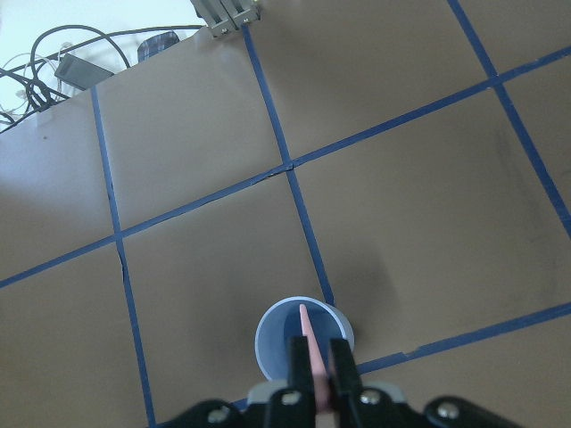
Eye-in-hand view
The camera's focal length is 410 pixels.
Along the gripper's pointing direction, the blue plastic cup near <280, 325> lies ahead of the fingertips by 8.8 inches.
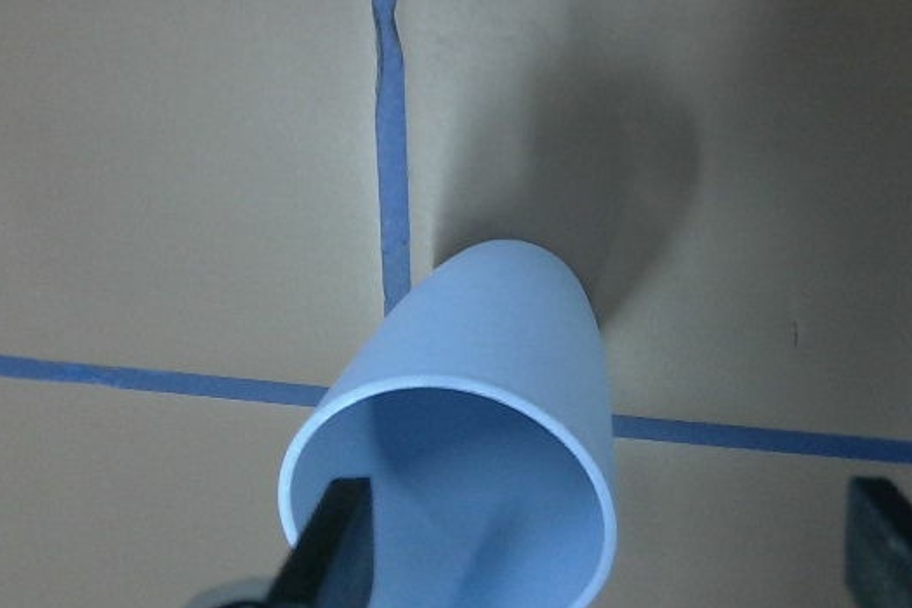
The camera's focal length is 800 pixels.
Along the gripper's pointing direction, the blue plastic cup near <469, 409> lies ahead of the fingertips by 3.7 inches.
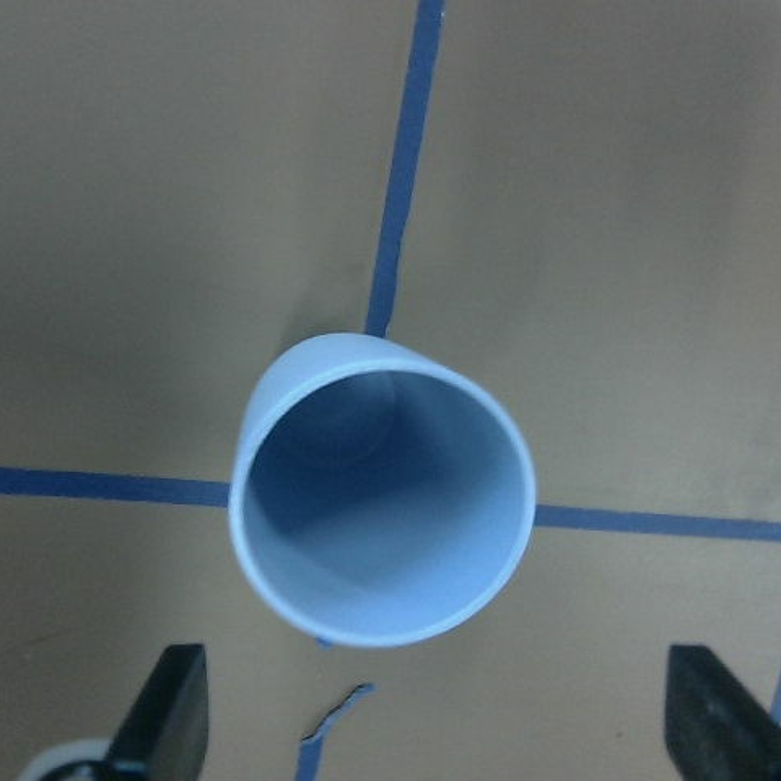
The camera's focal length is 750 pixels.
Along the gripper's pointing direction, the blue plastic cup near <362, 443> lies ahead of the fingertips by 5.5 inches.
